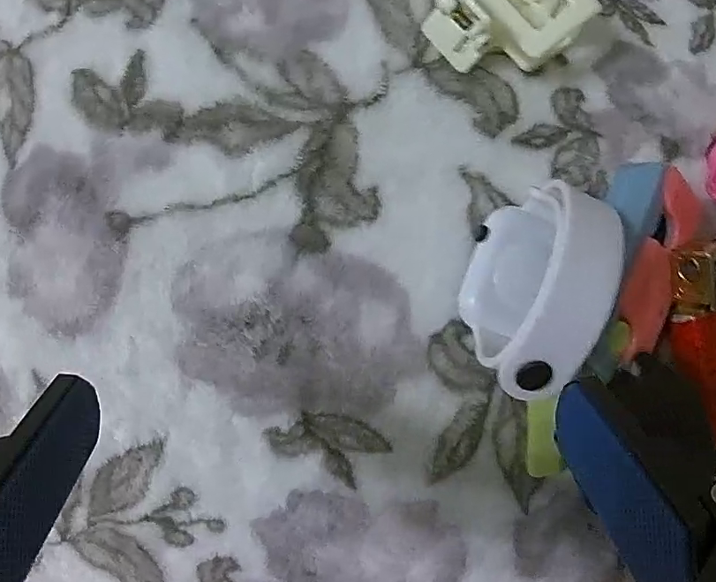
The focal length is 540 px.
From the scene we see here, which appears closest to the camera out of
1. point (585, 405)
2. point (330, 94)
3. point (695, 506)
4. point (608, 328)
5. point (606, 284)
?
point (695, 506)

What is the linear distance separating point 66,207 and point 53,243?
1.3cm

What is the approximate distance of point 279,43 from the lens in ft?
0.551

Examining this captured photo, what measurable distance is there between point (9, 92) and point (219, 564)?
0.181 metres

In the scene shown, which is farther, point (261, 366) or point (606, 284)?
point (261, 366)

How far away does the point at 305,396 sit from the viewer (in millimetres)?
162

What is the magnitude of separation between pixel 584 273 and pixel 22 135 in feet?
0.602

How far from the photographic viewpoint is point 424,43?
0.172 m

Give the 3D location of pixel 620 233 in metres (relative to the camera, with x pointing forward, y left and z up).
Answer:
(0.129, -0.068, 0.013)

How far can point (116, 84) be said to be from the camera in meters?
0.163

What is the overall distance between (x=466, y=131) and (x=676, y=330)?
0.099m

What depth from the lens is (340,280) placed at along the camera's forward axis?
165 millimetres

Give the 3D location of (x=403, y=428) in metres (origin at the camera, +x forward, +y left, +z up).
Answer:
(0.164, -0.014, -0.043)

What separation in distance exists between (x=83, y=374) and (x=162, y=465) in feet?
0.126

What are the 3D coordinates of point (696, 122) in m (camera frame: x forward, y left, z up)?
(0.179, -0.137, 0.063)

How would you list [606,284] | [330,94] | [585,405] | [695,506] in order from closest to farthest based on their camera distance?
[695,506] < [585,405] < [606,284] < [330,94]

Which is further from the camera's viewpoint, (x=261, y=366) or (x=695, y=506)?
(x=261, y=366)

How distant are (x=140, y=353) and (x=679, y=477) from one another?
0.481 feet

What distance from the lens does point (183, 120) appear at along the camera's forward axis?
16.4 centimetres

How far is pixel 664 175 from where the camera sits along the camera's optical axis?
148 millimetres

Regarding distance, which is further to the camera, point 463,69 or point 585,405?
point 463,69

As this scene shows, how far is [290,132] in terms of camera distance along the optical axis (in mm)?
166

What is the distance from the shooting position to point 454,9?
157mm
